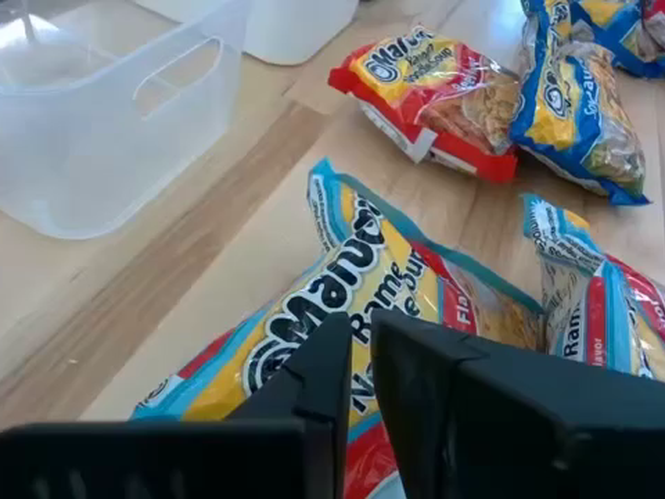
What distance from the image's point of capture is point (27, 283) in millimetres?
174

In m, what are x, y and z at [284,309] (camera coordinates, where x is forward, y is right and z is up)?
(0.124, -0.013, -0.017)

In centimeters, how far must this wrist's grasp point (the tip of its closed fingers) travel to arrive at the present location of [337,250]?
3.7

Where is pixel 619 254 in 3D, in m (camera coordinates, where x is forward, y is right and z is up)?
(0.265, 0.168, -0.003)

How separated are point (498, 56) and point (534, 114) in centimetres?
17.3

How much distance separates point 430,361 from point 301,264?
14.5cm

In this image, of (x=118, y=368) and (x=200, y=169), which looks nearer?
(x=118, y=368)

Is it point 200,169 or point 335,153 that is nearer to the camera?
point 200,169

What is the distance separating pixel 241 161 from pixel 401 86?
0.105 meters

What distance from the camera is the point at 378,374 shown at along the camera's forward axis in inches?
3.63

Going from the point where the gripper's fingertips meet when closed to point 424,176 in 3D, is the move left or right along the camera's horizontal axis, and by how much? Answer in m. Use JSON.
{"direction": "right", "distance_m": 0.048}

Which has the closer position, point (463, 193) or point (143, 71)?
point (143, 71)

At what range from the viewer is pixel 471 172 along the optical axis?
259 mm

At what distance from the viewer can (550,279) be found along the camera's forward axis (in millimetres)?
176

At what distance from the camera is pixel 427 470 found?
0.067 metres

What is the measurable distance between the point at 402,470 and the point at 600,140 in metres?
0.260

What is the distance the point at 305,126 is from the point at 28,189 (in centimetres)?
15.5

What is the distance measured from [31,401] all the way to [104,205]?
8.1 cm

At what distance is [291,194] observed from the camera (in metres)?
0.236

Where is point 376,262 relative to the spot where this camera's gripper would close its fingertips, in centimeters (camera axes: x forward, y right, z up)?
(3.0, 0.7, 1.6)

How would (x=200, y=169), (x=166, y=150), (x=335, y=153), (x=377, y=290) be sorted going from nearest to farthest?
(x=377, y=290) → (x=166, y=150) → (x=200, y=169) → (x=335, y=153)

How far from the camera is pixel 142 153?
0.625ft

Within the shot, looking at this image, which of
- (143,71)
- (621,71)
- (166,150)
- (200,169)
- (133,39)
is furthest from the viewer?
(621,71)

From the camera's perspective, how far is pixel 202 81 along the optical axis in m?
0.204

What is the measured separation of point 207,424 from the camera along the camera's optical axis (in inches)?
1.39

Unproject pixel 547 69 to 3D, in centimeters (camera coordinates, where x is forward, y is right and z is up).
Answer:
(26.7, 12.6, 10.5)

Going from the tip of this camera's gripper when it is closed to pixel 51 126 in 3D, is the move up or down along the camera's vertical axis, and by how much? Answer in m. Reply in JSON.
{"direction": "up", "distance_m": 0.061}
